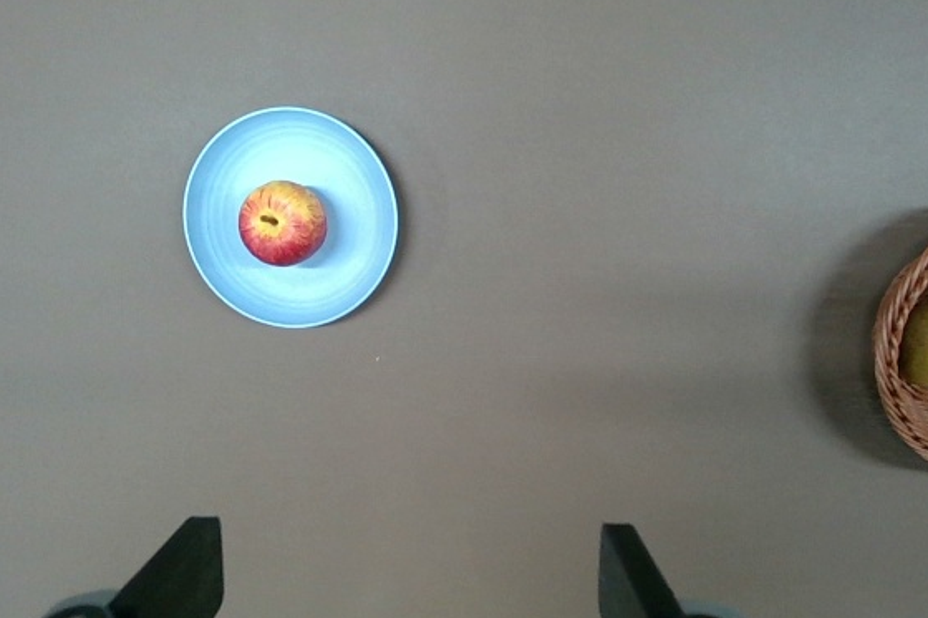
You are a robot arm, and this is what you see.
Q1. Looking down the gripper's axis, how far ahead of the tips is the apple?
A1. 38.8 centimeters

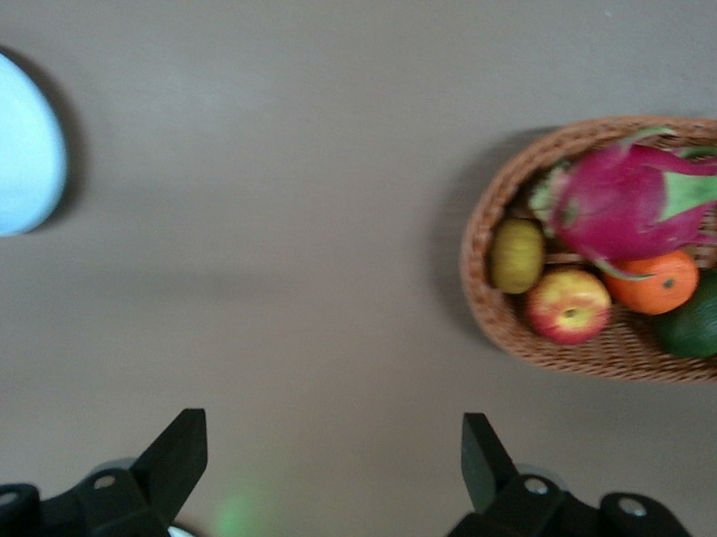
Q2. Looking down the gripper's axis, how far ahead of the tips is the apple?
A2. 23.0 centimeters

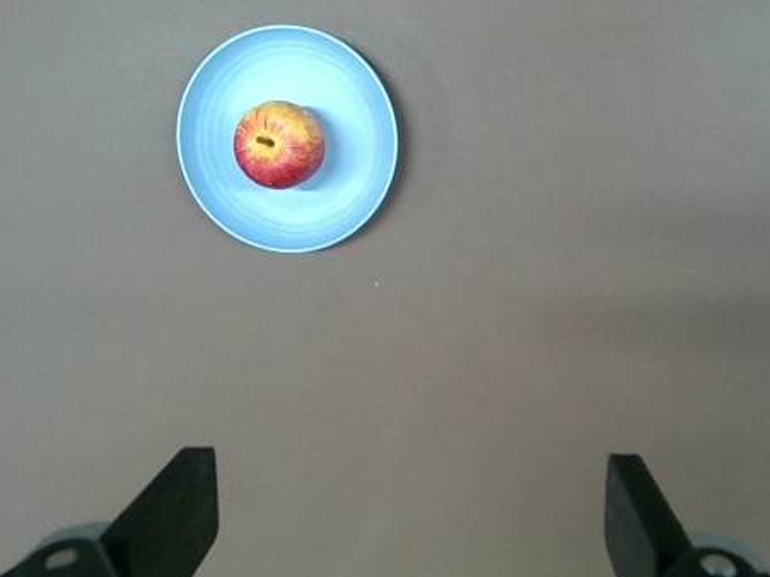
Q3. Looking down the gripper's axis, how far ahead of the tips is the apple?
A3. 38.8 centimeters

